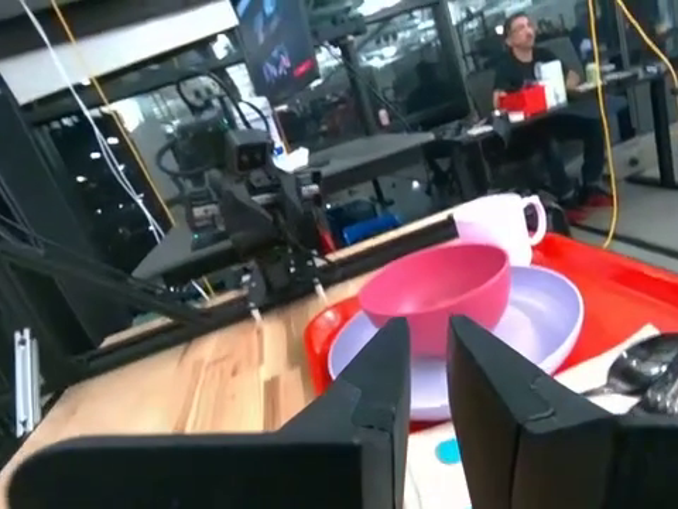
How far are the point at x=161, y=50 and the fork @ x=667, y=385 from each other? No need to be exact.
=> 361cm
Next, the distance between the person @ x=523, y=57 and the point at x=132, y=171. No need to be exact.
=> 277cm
Estimate, in the real 3D scene, the distance from the point at x=626, y=375 to the point at x=298, y=24. No need to be exact.
=> 100cm
I need the actual distance from the point at x=601, y=106 to the point at x=60, y=409, not the on-screen one. No need to be exact.
=> 278cm
What is the depth value of the point at x=298, y=24? No need to be exact.
=> 105cm
The fork @ x=667, y=385 vs the point at x=161, y=50, which is nearer the lens?
=> The fork @ x=667, y=385
Estimate the camera's range to the person @ x=523, y=57. No need to be exact.
=> 295cm
